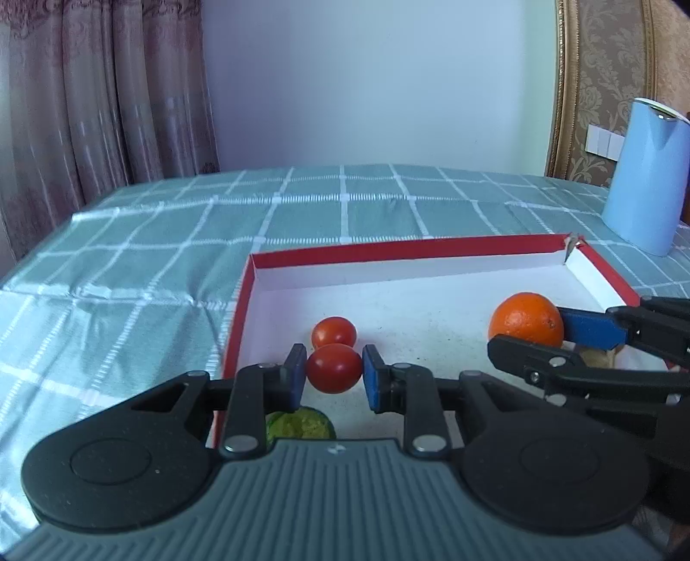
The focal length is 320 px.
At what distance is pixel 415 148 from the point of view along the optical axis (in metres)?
1.004

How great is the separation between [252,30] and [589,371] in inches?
49.40

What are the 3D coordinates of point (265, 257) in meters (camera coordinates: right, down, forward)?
(-0.055, -0.013, 0.246)

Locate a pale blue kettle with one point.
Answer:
(645, 177)

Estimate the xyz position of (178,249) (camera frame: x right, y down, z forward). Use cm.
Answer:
(-17.2, -2.6, 32.2)

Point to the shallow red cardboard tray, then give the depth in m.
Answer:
(410, 250), 0.257 m

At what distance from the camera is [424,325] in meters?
0.220

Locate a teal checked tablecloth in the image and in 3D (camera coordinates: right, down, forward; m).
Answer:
[173,242], at (-0.188, -0.036, 0.337)

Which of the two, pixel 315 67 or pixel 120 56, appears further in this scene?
pixel 315 67

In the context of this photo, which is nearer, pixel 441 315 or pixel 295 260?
pixel 441 315

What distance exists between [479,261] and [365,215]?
15.7 cm

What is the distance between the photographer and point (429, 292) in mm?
250

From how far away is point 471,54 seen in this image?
30.31 inches

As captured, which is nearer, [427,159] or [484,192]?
[484,192]

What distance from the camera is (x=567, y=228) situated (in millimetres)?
358

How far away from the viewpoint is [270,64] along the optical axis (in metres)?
0.940

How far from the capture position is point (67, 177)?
0.581 metres

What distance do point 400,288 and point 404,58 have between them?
3.032ft

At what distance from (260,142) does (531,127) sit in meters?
0.970

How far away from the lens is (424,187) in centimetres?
45.9
